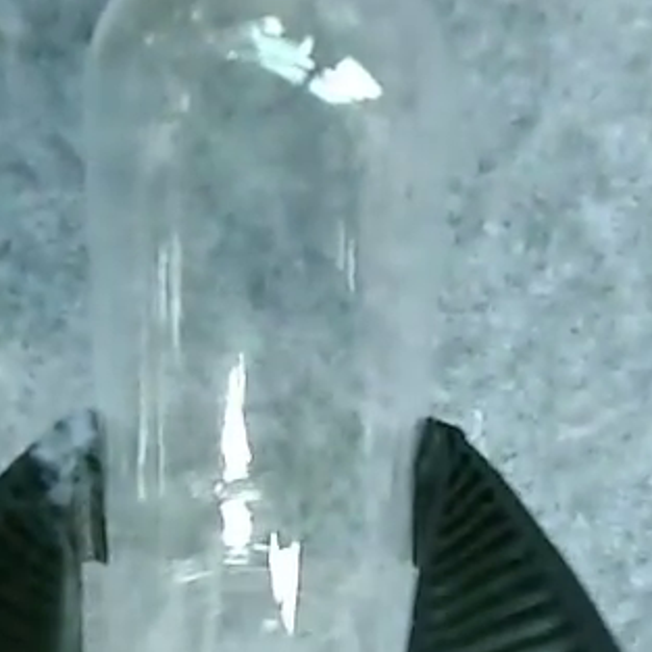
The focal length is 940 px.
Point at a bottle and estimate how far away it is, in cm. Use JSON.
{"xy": [269, 121], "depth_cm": 11.7}
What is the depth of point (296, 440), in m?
0.132
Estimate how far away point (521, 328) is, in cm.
13.7
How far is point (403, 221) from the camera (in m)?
0.126
